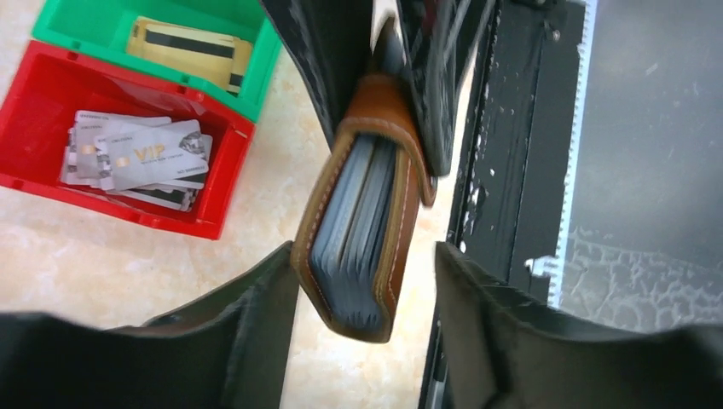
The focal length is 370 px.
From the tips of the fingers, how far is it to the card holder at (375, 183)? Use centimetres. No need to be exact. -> 5 centimetres in a straight line.
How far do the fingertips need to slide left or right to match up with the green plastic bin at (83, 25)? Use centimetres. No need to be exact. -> Maybe 26 centimetres left.
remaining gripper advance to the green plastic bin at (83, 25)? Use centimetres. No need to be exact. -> 26 centimetres forward.
